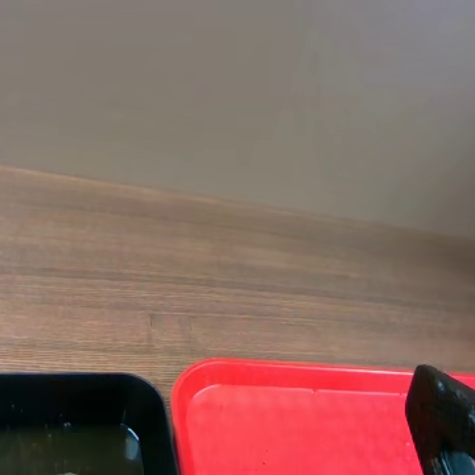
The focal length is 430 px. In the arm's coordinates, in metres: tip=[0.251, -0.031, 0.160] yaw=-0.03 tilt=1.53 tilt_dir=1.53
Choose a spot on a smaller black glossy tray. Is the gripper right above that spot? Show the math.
Smaller black glossy tray: at (155, 409)
Where the gripper would land: below the image
Offset right in the image ~ 0.012 m
Offset up in the image ~ 0.109 m
Image right, in the arm's axes = (cos(yaw), sin(yaw)) = (cos(-0.03), sin(-0.03)) = (1.000, -0.030)
Image up, in the arm's axes = (-sin(yaw), cos(yaw)) = (0.030, 1.000)
Move = offset right * image right + offset up * image up = 0.012 * (1.000, -0.030) + 0.109 * (0.030, 1.000) = (0.015, 0.109) m
New position = tip + move = (0.251, -0.031) + (0.015, 0.109) = (0.266, 0.078) m
Distance to move = sqrt(0.015**2 + 0.109**2) = 0.110 m
Lined up (within 0.02 m)? 0.110 >= 0.02, so no
